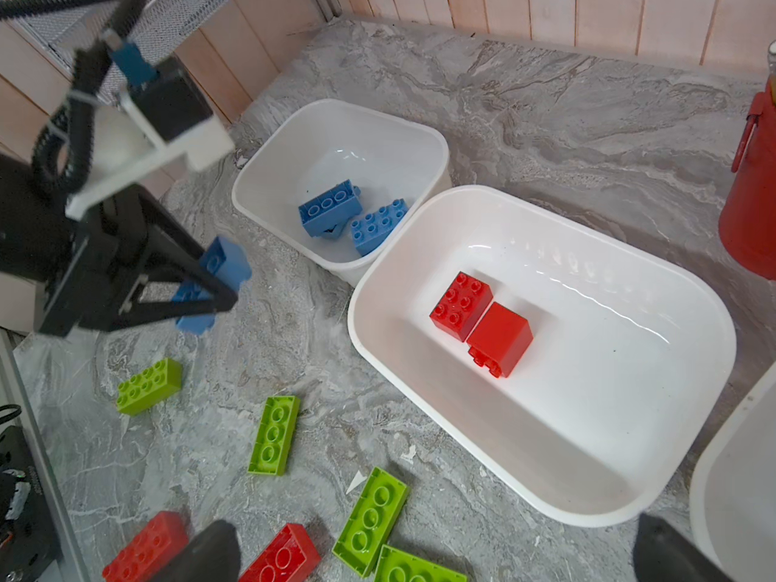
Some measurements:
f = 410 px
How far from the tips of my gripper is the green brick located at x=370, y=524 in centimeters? 24.0 centimeters from the fingertips.
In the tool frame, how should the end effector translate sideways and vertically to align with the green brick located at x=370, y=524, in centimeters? Go 5.4 centimeters to the left and 18.3 centimeters down.
